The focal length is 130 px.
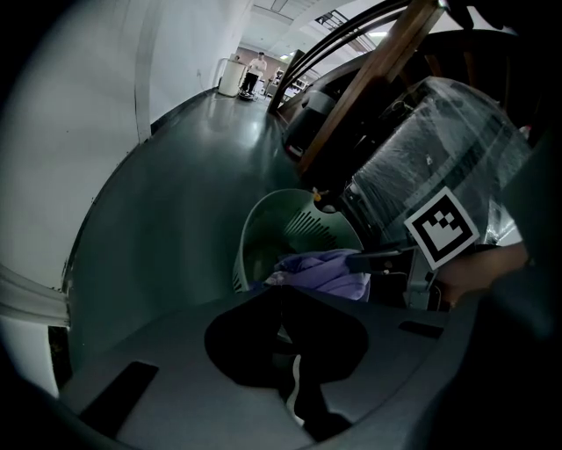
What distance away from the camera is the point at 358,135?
724 millimetres

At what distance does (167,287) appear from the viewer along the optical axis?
313 mm

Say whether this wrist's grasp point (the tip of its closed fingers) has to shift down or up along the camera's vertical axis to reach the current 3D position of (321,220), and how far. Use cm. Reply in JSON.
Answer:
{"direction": "up", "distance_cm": 6.1}

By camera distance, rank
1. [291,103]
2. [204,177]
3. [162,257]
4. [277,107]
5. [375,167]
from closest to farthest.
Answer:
[162,257] < [375,167] < [204,177] < [291,103] < [277,107]

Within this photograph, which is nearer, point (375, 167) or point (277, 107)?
point (375, 167)

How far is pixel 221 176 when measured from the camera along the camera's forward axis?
668 mm

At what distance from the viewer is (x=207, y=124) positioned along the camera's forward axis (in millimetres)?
955

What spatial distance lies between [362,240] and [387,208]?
0.184 metres

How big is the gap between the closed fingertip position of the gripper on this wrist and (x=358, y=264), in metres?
0.146

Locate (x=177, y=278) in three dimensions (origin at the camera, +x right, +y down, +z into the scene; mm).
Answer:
(-320, 177, 344)

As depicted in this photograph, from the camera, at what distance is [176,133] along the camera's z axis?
2.360 feet

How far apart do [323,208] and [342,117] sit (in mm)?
599

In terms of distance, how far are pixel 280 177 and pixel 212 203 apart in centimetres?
52.0

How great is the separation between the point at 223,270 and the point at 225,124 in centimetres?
134.8

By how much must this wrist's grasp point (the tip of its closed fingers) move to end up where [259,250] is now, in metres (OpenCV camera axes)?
(-0.082, 0.056, 0.389)

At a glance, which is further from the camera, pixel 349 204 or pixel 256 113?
pixel 256 113

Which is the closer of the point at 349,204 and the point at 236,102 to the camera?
the point at 349,204

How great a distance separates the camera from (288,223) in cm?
46.2

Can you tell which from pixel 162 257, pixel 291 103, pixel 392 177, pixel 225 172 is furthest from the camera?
pixel 291 103

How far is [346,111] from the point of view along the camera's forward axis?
0.619 metres

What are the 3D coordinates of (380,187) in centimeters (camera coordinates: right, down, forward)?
(44.1, -15.1, 48.2)

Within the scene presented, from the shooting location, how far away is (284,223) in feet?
1.507

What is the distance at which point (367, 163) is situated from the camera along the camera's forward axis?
537 mm

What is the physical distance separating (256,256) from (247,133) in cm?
120.6

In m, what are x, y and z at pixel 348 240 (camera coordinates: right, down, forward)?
(0.212, 0.054, 0.376)

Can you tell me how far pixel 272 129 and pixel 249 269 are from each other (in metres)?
1.720

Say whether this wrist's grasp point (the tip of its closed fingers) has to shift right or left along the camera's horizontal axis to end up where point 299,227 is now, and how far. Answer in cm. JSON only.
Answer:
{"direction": "right", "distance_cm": 6.8}
